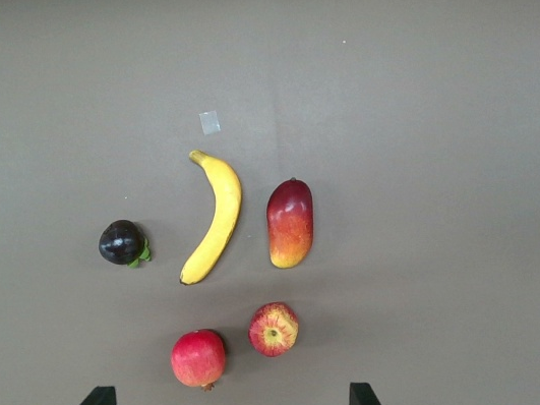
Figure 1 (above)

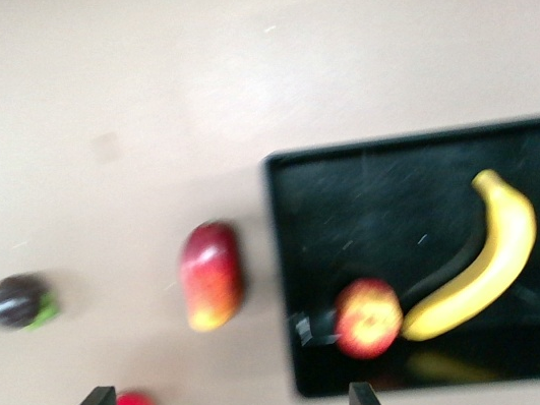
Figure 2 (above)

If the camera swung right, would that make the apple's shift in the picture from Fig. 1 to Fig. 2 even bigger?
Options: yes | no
no
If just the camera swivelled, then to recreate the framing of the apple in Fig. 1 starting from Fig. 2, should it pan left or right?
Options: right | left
right
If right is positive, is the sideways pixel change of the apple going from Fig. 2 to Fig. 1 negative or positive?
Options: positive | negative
negative
